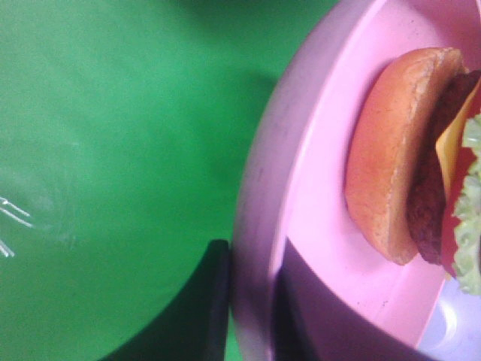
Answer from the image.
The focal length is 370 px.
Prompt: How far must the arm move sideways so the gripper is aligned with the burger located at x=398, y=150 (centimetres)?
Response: right by 5.8

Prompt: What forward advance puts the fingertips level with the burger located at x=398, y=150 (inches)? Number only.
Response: 1.1

